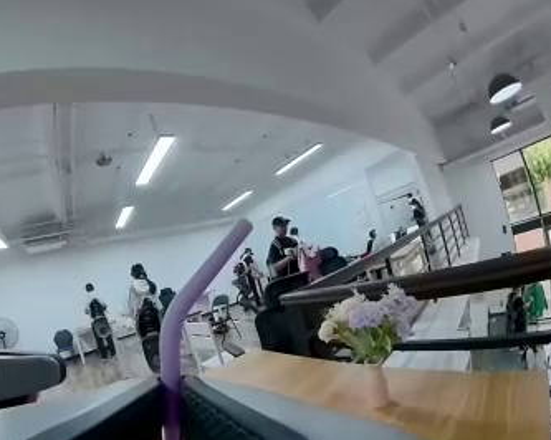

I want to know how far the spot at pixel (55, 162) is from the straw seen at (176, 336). Close to 4.12 m.
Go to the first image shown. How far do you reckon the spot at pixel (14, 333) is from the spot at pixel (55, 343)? It's about 1.02 m.
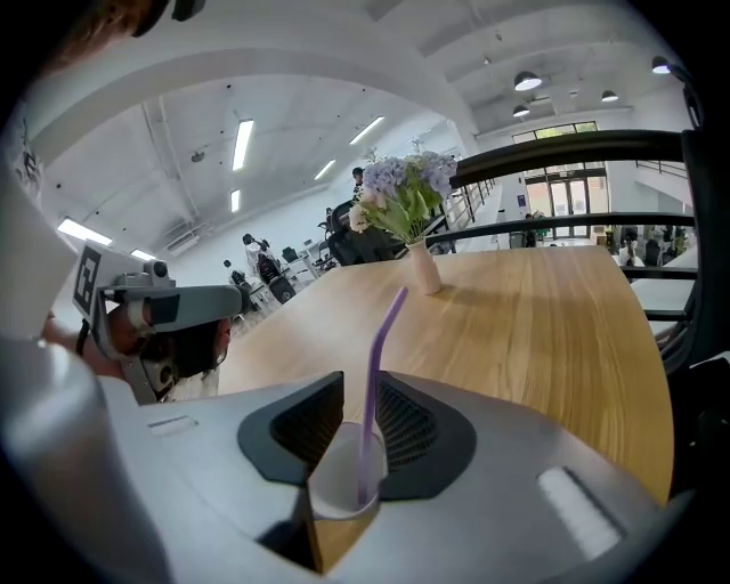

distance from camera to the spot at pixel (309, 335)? Its depth is about 0.50 m.
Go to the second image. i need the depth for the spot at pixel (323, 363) It's 0.36 m away.
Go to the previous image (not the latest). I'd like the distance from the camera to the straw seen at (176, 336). About 0.09 m.
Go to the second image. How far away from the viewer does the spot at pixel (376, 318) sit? About 0.42 m.
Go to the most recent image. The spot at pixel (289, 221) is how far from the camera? Estimated at 5.06 m.
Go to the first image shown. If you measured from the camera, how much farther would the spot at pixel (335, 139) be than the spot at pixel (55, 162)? Roughly 2.99 m farther from the camera.
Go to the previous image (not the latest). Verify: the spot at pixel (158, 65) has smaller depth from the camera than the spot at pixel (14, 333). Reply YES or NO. YES
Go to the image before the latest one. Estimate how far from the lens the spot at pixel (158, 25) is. 1.14 m or so.
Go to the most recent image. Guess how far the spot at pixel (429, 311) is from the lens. That's 0.35 m.
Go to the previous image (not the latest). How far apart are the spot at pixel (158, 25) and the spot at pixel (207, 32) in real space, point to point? They're about 0.35 m apart.
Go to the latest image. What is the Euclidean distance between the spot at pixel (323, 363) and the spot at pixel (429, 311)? Looks like 0.26 m.
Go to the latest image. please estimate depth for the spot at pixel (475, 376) Around 0.19 m.
